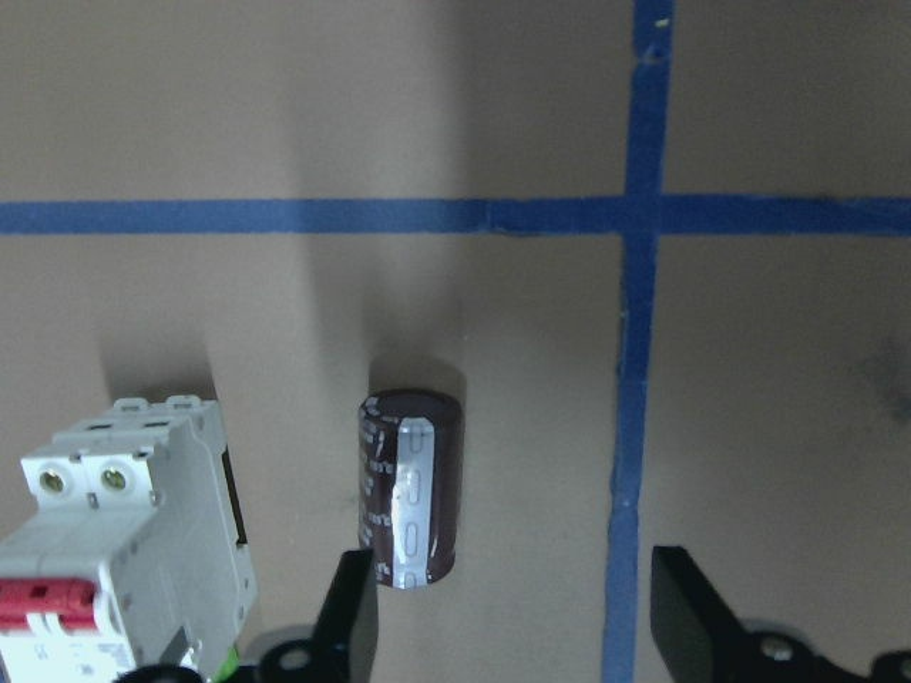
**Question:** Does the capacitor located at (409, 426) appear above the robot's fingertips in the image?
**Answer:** Yes.

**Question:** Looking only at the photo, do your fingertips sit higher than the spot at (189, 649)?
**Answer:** Yes.

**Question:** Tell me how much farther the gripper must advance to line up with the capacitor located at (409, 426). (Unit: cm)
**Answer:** Approximately 1.9 centimeters.

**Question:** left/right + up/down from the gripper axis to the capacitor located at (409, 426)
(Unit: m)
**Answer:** Left by 0.026 meters, then up by 0.034 meters.

